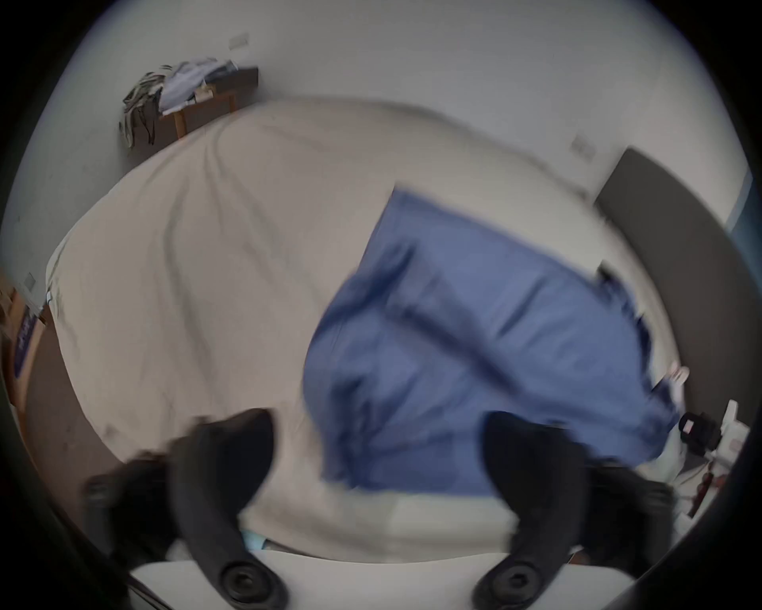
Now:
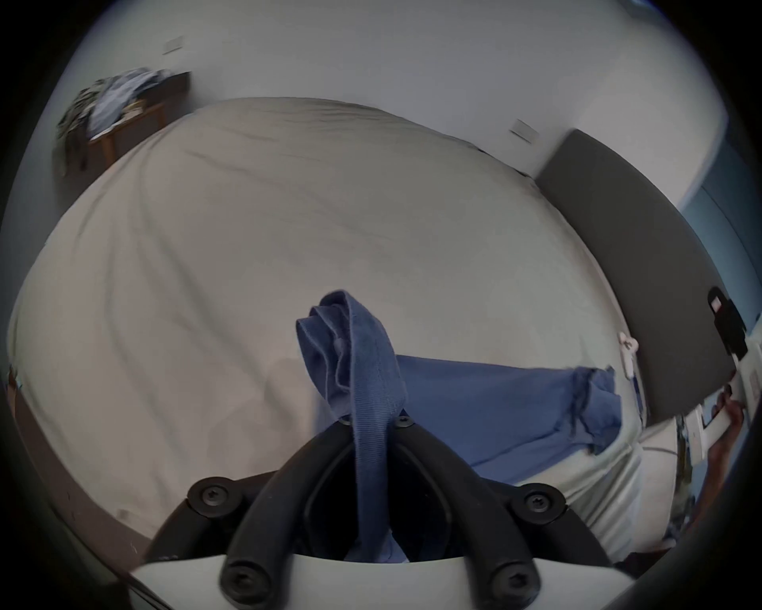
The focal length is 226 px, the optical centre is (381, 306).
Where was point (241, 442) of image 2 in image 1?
[285, 370]
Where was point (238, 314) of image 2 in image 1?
[311, 247]
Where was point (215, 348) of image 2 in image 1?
[280, 272]
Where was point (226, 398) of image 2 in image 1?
[279, 321]
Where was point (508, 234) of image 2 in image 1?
[571, 237]
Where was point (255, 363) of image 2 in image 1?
[321, 291]
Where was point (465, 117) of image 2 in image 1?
[527, 129]
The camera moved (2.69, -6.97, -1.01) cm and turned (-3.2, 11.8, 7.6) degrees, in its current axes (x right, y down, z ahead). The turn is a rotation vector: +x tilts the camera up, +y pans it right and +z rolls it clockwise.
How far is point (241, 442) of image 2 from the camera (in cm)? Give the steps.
Match in image 1: (285, 370)
Lens distortion: too large to triangulate
Depth by eye ≈ 15.3 cm
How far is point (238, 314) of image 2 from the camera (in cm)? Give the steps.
Match in image 1: (311, 247)
Lens distortion: too large to triangulate
Depth by eye ≈ 21.1 cm
